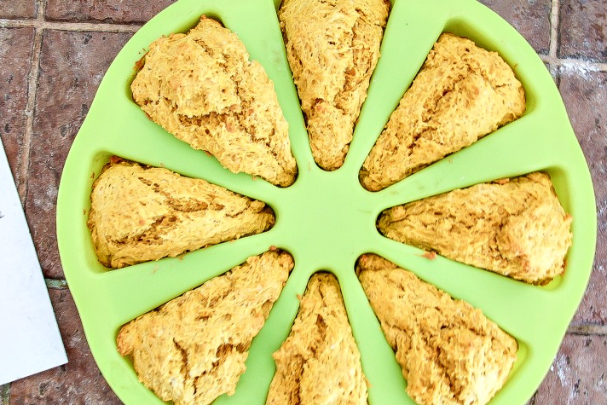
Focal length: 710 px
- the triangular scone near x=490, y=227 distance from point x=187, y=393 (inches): 6.8
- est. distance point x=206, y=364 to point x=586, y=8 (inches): 12.1
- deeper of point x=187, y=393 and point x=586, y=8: point x=586, y=8
